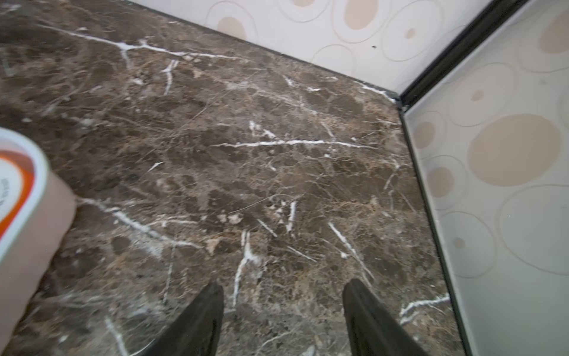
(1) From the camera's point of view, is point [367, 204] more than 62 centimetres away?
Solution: No
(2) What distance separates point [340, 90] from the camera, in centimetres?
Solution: 40.2 centimetres.
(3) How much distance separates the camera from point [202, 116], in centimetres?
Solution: Depth: 28.3 centimetres.
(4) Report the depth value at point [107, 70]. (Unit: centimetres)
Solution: Roughly 26.8 centimetres.
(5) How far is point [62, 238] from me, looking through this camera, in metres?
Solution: Point [62, 238] sits about 0.184 metres away.
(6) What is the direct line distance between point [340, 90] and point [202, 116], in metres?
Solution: About 0.272 metres, straight-line.
